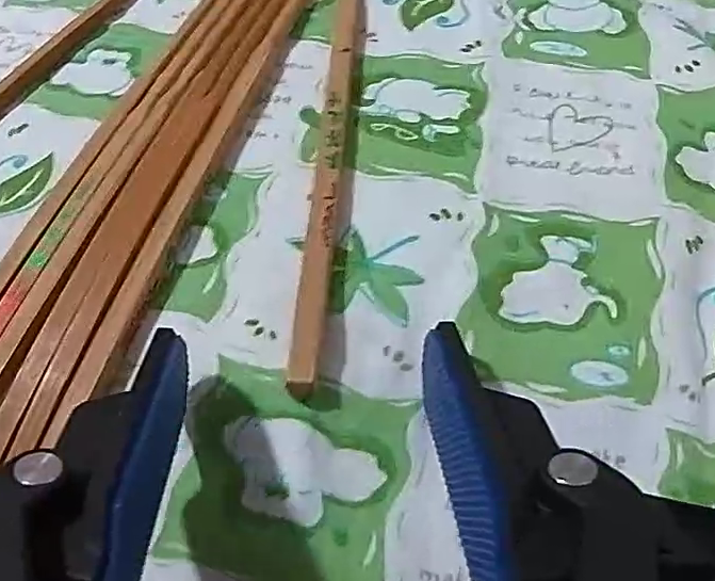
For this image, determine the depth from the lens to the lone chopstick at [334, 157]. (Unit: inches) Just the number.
6.2

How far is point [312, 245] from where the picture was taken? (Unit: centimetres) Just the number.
14.6

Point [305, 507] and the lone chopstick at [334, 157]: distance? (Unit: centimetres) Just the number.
8.4

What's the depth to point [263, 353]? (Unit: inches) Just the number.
5.3

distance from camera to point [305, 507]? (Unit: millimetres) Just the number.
118

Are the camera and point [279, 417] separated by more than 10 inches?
No.

